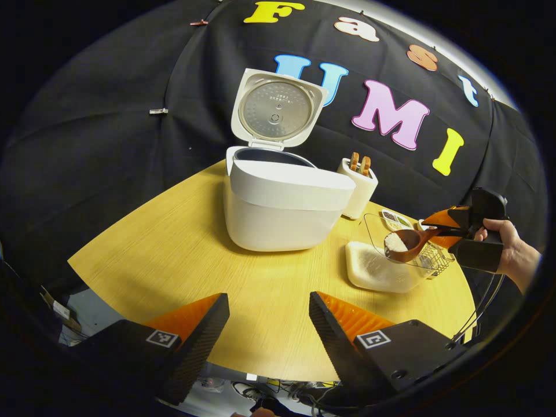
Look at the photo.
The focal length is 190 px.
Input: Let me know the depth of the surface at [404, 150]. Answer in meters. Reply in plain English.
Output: The surface at [404, 150] appears at a camera distance of 0.660 meters.
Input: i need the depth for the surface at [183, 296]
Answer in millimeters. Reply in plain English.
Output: The depth of the surface at [183, 296] is 236 millimeters.
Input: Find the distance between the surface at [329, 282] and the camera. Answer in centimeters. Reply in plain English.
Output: Relative to the camera, the surface at [329, 282] sits at a depth of 33.7 centimeters.
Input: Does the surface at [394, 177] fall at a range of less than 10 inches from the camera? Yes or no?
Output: no
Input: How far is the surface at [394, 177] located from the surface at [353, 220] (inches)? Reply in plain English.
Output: The distance of the surface at [394, 177] from the surface at [353, 220] is about 15.6 inches.
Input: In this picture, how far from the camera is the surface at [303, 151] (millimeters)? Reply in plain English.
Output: The surface at [303, 151] is at a depth of 757 millimeters.
